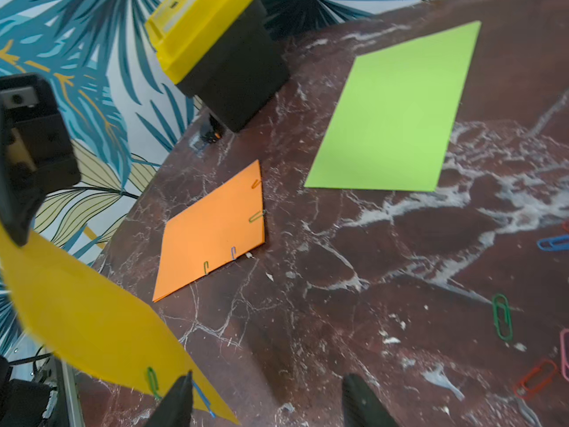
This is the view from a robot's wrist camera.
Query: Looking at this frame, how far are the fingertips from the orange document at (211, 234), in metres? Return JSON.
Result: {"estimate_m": 0.359}
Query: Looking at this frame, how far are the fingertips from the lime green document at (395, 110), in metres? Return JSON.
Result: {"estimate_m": 0.336}
